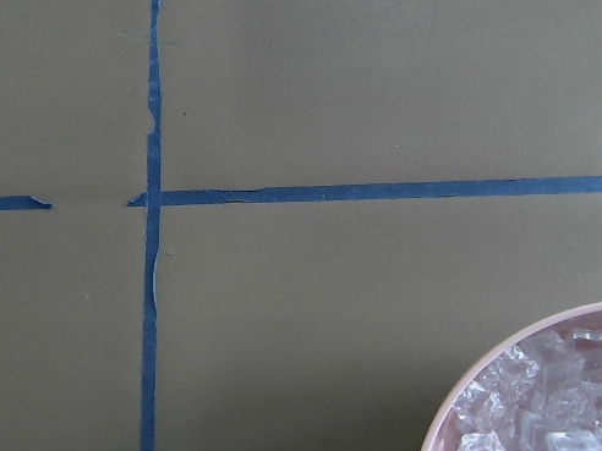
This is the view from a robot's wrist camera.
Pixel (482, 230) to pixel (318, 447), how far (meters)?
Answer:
0.169 m
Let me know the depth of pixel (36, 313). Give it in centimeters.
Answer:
38.6 cm
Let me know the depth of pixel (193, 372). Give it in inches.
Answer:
14.5 in
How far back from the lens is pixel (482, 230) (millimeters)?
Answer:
351 mm
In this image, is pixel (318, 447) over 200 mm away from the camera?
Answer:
Yep
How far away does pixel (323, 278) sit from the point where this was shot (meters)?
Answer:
0.362 m
